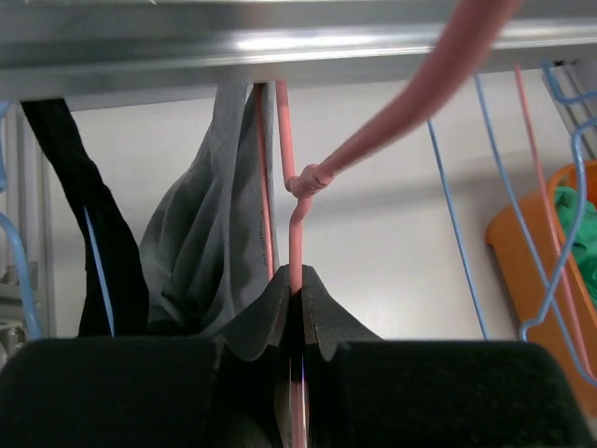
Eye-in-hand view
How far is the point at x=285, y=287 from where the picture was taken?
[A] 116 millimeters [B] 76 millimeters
[A]
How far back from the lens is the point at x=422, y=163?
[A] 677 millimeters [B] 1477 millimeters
[A]
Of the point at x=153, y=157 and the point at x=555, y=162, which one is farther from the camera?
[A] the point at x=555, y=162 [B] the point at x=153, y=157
[A]
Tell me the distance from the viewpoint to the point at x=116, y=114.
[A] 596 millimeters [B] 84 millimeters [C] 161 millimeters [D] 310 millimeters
[A]
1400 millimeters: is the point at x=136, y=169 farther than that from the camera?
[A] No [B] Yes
[A]
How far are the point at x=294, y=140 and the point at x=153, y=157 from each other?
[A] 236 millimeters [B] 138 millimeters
[A]
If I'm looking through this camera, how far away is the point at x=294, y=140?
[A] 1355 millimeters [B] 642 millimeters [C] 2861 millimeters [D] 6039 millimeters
[B]
